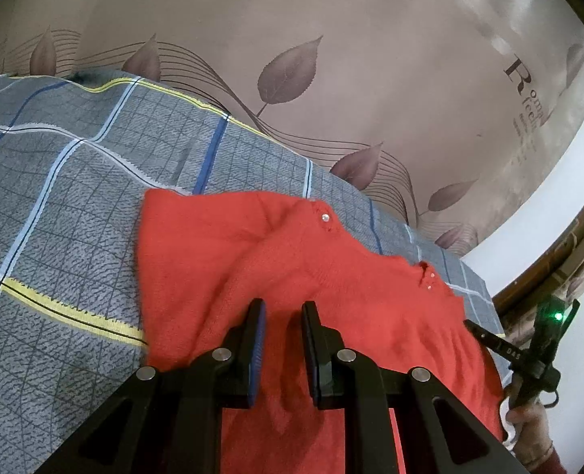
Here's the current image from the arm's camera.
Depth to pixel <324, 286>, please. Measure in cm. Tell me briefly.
Around 15.8 cm.
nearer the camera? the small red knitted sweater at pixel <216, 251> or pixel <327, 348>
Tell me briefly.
It's pixel <327, 348>.
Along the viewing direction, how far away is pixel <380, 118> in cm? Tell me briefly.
Approximately 25.8 cm.
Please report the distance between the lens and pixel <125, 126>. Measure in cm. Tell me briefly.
Roughly 15.8 cm from the viewpoint.
